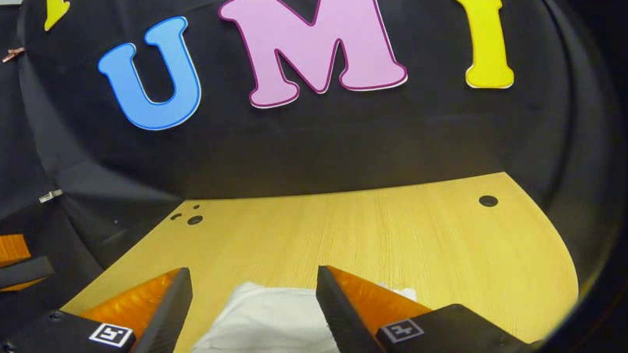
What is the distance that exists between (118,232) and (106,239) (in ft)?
0.213

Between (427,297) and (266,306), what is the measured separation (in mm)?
271

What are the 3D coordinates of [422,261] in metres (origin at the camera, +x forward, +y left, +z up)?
(0.431, -0.219, -0.181)

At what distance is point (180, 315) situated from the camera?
10.0cm

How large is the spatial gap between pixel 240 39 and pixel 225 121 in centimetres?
23.8

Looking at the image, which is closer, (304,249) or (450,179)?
(304,249)

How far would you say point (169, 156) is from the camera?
64.2 cm

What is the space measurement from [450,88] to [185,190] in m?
0.828

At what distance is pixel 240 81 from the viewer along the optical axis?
532mm

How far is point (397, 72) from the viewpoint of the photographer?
0.512m

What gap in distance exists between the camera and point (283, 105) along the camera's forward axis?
562 millimetres

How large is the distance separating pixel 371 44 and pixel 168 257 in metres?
0.801

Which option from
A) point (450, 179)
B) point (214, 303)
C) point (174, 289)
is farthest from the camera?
point (450, 179)

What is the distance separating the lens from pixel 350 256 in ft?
1.609

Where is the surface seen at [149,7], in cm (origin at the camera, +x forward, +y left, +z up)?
(41.1, 39.7, 51.9)

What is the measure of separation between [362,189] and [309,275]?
13.04 inches

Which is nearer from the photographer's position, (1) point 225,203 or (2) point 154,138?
(2) point 154,138

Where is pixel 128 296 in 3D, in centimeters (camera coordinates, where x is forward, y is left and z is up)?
(8.5, 8.6, -7.1)

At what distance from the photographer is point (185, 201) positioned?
757 millimetres

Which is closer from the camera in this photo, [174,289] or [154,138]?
[174,289]

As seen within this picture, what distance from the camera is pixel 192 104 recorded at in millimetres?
555

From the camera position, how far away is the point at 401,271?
42.1cm

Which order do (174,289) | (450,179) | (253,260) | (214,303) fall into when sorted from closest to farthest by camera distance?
(174,289) < (214,303) < (253,260) < (450,179)
